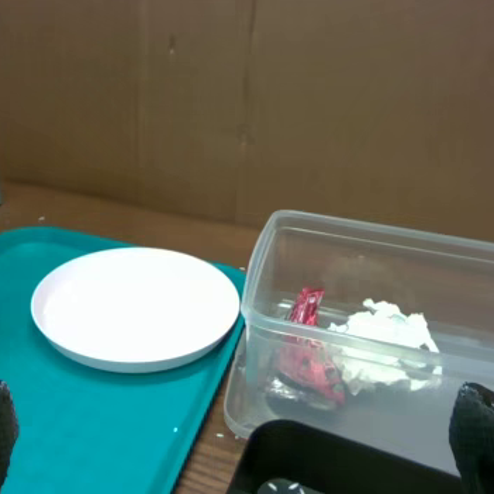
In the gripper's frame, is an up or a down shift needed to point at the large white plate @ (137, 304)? In the gripper frame, pointing straight at the large white plate @ (137, 304) requires the gripper to move down.
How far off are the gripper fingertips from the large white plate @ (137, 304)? The straight-line distance between the gripper tips and the large white plate @ (137, 304) is 352 millimetres.
